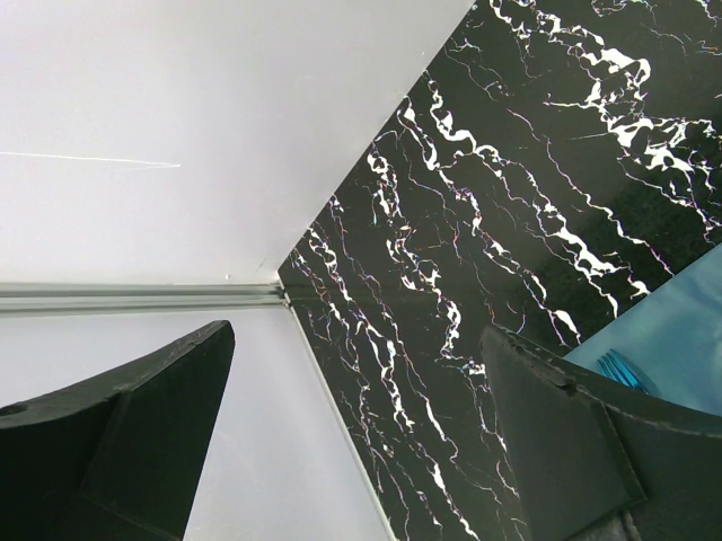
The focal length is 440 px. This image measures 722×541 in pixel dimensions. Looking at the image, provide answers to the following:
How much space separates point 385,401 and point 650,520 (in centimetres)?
52.6

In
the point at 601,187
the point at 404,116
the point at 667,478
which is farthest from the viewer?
the point at 404,116

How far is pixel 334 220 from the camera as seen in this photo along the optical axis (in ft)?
2.15

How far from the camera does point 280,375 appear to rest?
2.282ft

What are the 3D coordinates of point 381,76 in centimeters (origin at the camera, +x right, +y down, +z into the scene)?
(2.3, -23.6, 52.1)

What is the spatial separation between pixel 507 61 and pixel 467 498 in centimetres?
47.9

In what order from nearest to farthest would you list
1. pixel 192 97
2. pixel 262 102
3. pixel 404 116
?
pixel 192 97
pixel 262 102
pixel 404 116

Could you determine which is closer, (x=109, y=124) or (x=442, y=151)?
(x=109, y=124)

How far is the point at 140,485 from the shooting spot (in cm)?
8.8

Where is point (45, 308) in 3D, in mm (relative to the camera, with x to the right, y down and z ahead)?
(-388, 41, 533)

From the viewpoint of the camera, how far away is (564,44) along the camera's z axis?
42.1 centimetres

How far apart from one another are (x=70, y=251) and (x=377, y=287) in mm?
375

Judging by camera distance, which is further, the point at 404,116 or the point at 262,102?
the point at 404,116

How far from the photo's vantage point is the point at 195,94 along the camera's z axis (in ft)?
1.41

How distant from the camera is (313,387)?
0.69 m

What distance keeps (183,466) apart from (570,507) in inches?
3.50

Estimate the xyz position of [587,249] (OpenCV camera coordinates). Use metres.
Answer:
(0.208, -0.023, 0.404)

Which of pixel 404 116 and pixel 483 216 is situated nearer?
pixel 483 216

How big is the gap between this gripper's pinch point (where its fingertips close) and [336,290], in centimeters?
50.0

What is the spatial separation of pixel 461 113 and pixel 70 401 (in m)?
0.50

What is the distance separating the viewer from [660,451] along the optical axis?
6.1cm

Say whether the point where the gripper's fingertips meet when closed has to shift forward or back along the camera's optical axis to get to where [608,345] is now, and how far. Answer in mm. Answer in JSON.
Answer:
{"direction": "forward", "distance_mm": 239}

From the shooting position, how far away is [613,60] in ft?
1.28

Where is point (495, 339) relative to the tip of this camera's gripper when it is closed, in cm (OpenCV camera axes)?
(4.4, 0.1, -1.1)

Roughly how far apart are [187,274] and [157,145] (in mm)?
243

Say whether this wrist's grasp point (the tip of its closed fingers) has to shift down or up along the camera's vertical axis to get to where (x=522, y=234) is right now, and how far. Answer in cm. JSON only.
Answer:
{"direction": "up", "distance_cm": 6.0}

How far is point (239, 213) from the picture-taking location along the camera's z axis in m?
0.60
